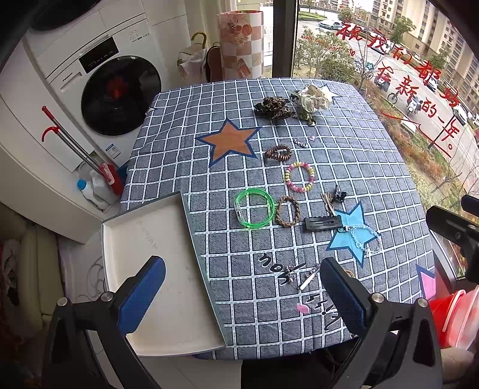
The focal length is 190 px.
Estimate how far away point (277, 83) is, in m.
0.53
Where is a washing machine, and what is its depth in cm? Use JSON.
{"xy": [107, 85], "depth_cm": 62.1}
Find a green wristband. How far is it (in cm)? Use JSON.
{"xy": [253, 191], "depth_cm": 36.6}
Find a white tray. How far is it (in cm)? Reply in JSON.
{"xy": [180, 323], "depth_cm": 26.9}
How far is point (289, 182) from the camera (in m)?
0.36
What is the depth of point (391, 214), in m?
0.32
